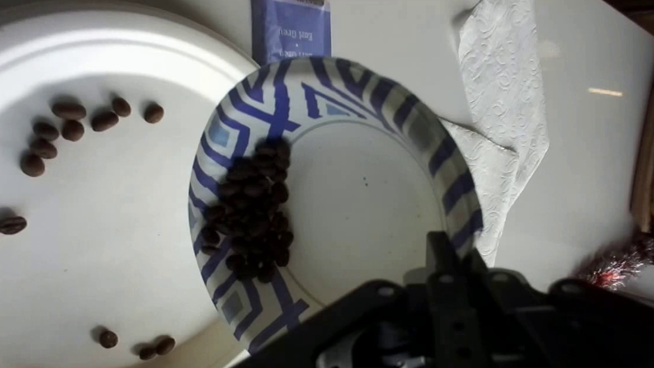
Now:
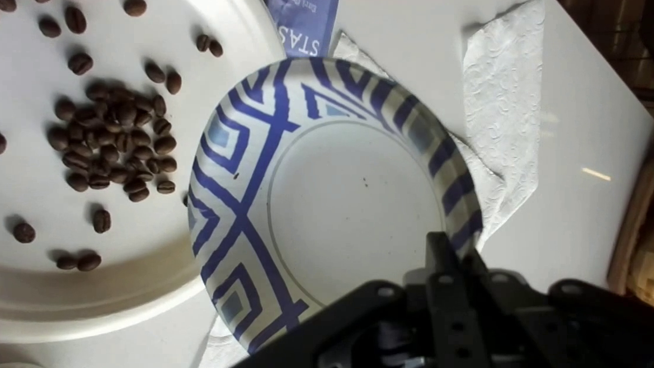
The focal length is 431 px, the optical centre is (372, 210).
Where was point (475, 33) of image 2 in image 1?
[465, 22]
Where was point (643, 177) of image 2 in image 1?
[653, 101]
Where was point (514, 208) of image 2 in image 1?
[530, 174]
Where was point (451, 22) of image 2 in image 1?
[440, 15]
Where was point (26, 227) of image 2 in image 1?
[109, 334]
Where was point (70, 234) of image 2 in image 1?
[144, 328]
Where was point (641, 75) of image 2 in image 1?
out of view
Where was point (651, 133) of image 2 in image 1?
out of view
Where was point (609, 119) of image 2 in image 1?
[611, 56]
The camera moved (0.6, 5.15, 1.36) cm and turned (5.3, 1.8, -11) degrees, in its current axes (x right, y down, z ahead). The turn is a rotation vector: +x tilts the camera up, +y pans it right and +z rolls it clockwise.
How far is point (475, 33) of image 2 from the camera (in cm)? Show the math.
Match in image 1: (465, 22)
Lens distortion: small
Without the rotation = (465, 22) rotated by (-5.3, -1.8, 11) degrees = (477, 87)
Disparity in y = 87 - 33 = 54 px
Pixels from centre = 87 - 210 = -123 px
Depth = (focal length * move down - pixels from centre * move ahead) / disparity = (431 * 5.15 - (-123) * 1.36) / 54 = (2219.65 - (-167.28)) / 54 = 2386.93 / 54 = 44.2 cm
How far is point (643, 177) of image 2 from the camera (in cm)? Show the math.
Match in image 1: (653, 101)
Lens distortion: small
Without the rotation = (653, 101) rotated by (-5.3, -1.8, 11) degrees = (642, 196)
Disparity in y = 196 - 177 = 19 px
Pixels from centre = 196 - 210 = -14 px
Depth = (focal length * move down - pixels from centre * move ahead) / disparity = (431 * 5.15 - (-14) * 1.36) / 19 = (2219.65 - (-19.04)) / 19 = 2238.69 / 19 = 117.8 cm
